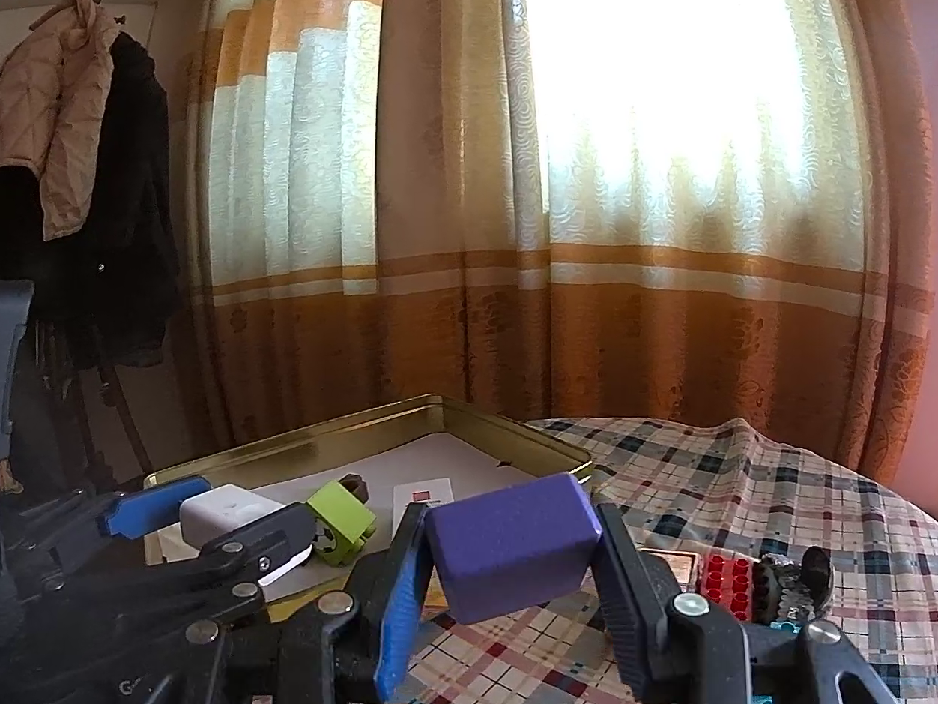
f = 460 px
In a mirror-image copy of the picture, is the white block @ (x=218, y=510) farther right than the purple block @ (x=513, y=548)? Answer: yes
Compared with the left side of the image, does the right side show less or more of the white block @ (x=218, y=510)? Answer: less
